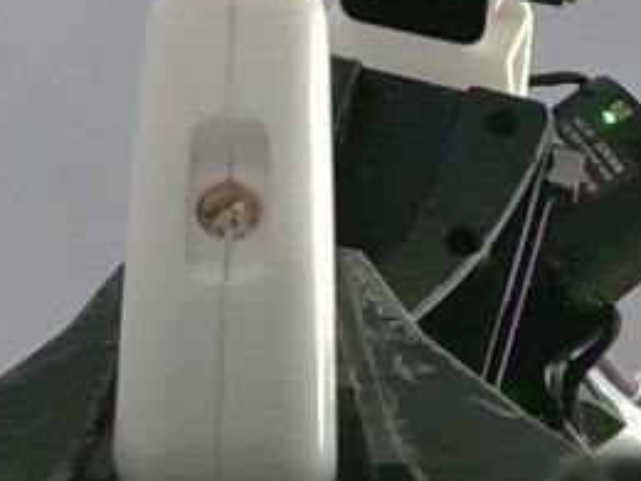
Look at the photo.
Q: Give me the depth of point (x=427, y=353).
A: 10.4 cm.
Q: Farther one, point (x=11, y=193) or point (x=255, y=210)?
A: Point (x=11, y=193).
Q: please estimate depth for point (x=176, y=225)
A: 8.7 cm.
